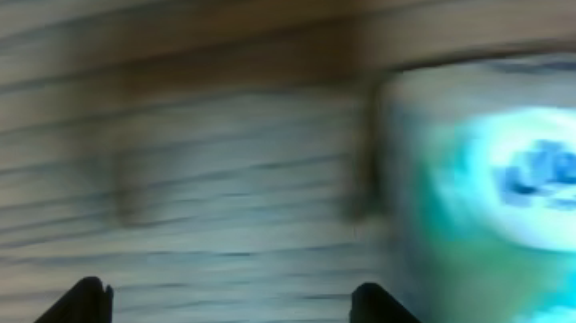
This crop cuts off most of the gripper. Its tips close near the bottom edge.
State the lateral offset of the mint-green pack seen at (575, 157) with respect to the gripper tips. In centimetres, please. right: 5.7 centimetres
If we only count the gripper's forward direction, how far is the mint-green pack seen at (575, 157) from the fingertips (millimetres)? 6 millimetres
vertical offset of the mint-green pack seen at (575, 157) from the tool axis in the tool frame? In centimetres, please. up: 2.8 centimetres
